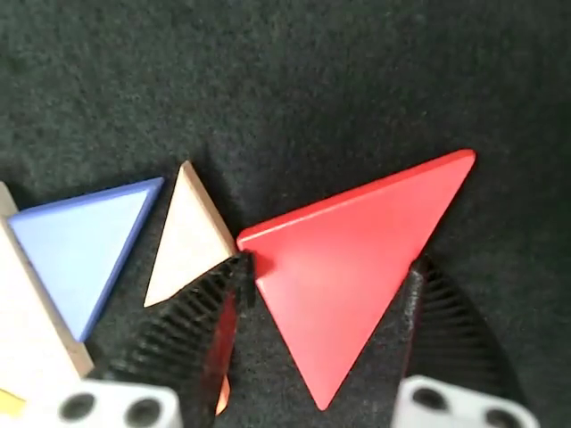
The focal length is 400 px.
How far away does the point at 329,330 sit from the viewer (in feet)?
0.43

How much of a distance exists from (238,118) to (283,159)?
0.052ft

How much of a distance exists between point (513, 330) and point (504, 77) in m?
0.08

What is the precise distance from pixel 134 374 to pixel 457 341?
68mm

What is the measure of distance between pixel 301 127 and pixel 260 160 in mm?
14

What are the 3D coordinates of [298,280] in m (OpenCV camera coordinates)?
(0.005, 0.022, 0.123)

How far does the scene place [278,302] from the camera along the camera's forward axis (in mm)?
127

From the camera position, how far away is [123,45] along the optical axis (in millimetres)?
99

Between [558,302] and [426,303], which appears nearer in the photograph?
[426,303]

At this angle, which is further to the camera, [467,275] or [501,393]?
[467,275]

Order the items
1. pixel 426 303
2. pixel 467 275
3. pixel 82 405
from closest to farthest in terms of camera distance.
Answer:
1. pixel 82 405
2. pixel 426 303
3. pixel 467 275

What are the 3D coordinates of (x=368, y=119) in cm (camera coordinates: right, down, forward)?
(2.3, -2.2, 10.4)

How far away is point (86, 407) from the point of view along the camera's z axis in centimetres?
7.5

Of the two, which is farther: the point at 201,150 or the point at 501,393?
the point at 201,150

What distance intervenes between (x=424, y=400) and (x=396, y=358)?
0.07m

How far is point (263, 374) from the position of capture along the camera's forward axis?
143mm

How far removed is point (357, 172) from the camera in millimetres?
110

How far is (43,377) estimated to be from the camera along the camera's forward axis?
0.14 meters

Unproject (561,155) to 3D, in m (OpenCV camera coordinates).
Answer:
(0.073, -0.013, 0.106)

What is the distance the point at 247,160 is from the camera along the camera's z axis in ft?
0.36

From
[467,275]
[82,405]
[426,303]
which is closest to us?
[82,405]

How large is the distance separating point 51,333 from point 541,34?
0.544ft

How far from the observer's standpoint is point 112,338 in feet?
0.46
